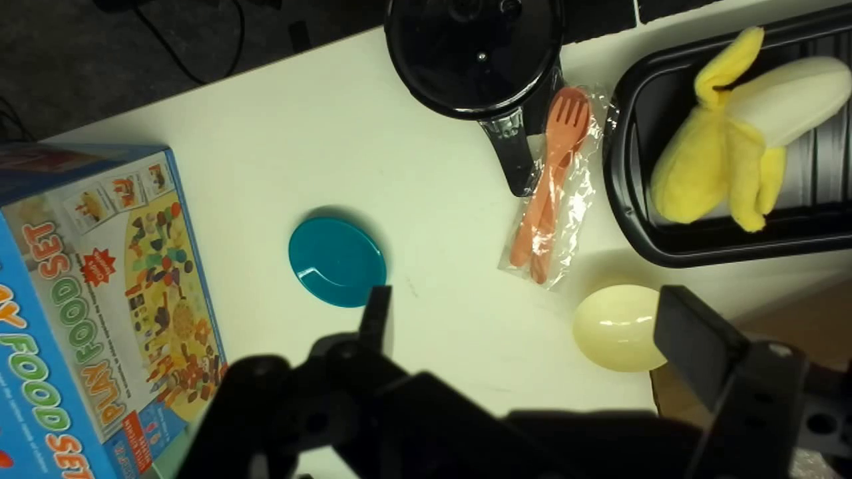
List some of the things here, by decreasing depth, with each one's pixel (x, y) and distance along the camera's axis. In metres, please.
- play food set box: [110, 343]; 0.414 m
- pale yellow bowl: [614, 326]; 0.410 m
- clear plastic bag: [542, 243]; 0.395 m
- orange plastic fork: [567, 126]; 0.343 m
- brown cardboard box: [819, 324]; 0.343 m
- black pot: [492, 63]; 0.342 m
- black tray: [813, 213]; 0.337 m
- banana plush toy: [731, 146]; 0.296 m

